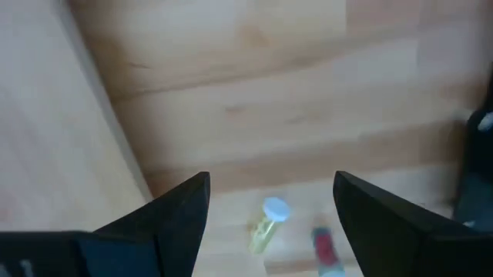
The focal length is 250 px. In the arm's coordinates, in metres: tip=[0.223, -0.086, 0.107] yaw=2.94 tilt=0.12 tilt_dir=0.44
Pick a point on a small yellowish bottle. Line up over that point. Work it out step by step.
Small yellowish bottle: pixel (276, 208)
Spot straight below the gripper: (277, 101)
Offset right in the image: about 0.005 m
Offset up in the image: about -0.118 m
Image right, in the arm's axes = (cos(yaw), sin(yaw)) = (cos(2.94), sin(2.94)) = (-0.980, 0.200)
Image up, in the arm's axes = (-sin(yaw), cos(yaw)) = (-0.200, -0.980)
Move = offset right * image right + offset up * image up = 0.005 * (-0.980, 0.200) + (-0.118) * (-0.200, -0.980) = (0.019, 0.117) m
Target = tip + move = (0.223, -0.086) + (0.019, 0.117) = (0.242, 0.031) m
Length of the move = sqrt(0.019^2 + 0.117^2) = 0.119 m
Lined up before moving (within 0.02 m)? 0.119 >= 0.02, so no
